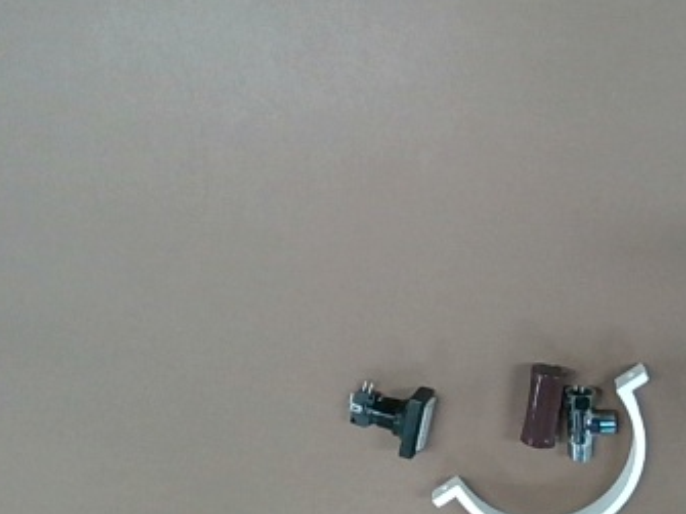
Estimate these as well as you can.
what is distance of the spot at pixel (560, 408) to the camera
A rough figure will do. Approximately 594 mm.
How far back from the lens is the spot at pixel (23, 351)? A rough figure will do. Approximately 689 mm.
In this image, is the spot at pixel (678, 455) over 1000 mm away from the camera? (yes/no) No.
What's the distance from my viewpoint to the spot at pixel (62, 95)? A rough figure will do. Approximately 644 mm.
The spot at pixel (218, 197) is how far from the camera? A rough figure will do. Approximately 634 mm.
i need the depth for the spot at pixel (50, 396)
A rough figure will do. Approximately 692 mm.
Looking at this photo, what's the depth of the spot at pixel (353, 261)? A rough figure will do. Approximately 622 mm.
